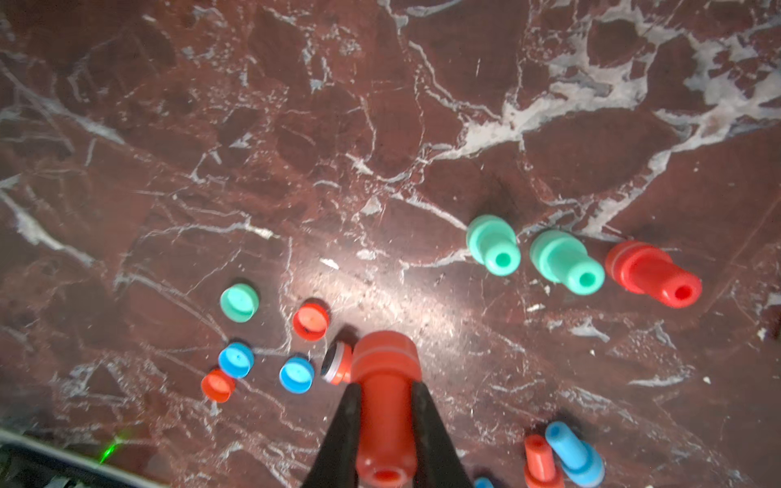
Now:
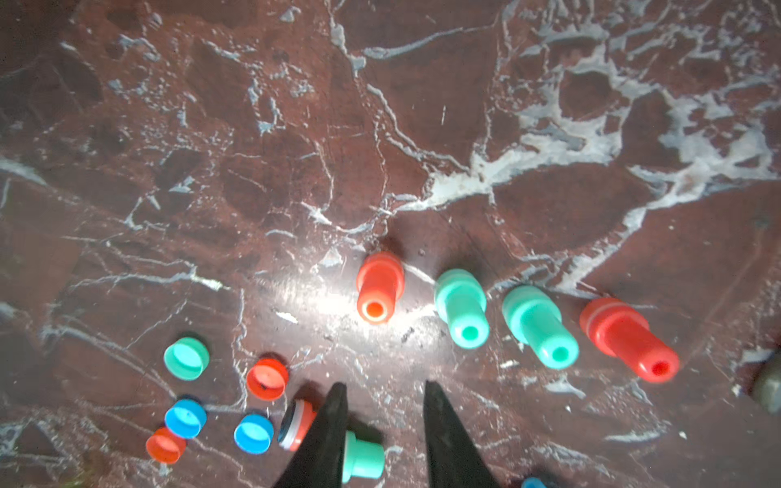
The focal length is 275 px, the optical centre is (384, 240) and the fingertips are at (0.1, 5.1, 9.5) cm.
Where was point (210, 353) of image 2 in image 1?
[260, 298]
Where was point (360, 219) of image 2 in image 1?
[399, 168]
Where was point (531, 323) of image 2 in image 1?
[558, 258]
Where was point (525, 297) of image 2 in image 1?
[552, 237]
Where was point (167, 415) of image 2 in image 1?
[220, 357]
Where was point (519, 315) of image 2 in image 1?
[547, 253]
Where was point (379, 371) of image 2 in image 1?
[412, 315]
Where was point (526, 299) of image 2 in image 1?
[554, 238]
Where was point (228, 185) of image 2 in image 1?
[281, 140]
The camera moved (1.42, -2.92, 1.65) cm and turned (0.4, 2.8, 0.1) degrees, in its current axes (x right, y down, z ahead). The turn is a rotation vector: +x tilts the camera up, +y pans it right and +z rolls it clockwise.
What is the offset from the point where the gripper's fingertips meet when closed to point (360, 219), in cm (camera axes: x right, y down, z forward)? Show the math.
In image 1: (399, 168)
Lens distortion: small, but non-square pixels can throw off triangulation
Depth: about 15.5 cm
Right of the camera = (x - centre x) * depth / focal length = (360 - 384) * 15.5 / 275 = -1.4 cm
Down from the camera = (y - centre y) * depth / focal length = (219 - 240) * 15.5 / 275 = -1.2 cm
From the fingertips = (right, down, depth) - fingertips = (-1.4, -1.2, 15.5) - (0.1, 5.1, 9.5) = (-1.5, -6.3, 6.0) cm
Between the fingers? no
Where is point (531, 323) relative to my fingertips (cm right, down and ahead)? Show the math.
In image 1: (558, 258)
Lens distortion: small
Without the rotation = (558, 258) rotated by (-0.4, -2.8, -0.1) degrees = (540, 259)
Shift in y = 259 - 323 = -64 px
Pixels from centre = 259 - 240 = 19 px
Depth = (focal length * move down - pixels from centre * move ahead) / shift = (275 * (-2.92) - 19 * 1.65) / (-64) = (-803 - 31.35) / (-64) = -834.35 / (-64) = 13.0 cm
Right of the camera: about 7.0 cm
Down from the camera: about 3.7 cm
From the fingertips = (right, down, depth) - fingertips = (7.0, 3.7, 13.0) - (0.1, 5.1, 9.5) = (6.9, -1.4, 3.5) cm
Between the fingers? no
